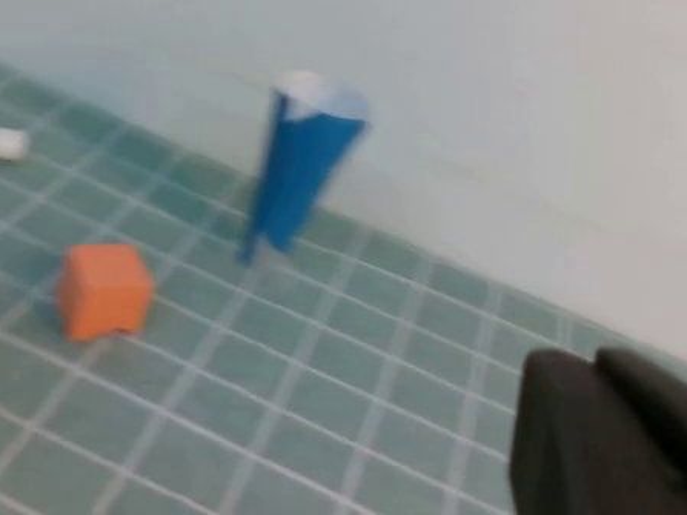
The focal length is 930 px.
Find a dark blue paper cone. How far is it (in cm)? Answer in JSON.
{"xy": [317, 114], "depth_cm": 50.6}
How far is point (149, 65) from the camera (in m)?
0.681
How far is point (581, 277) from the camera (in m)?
0.633
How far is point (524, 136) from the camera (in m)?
0.605
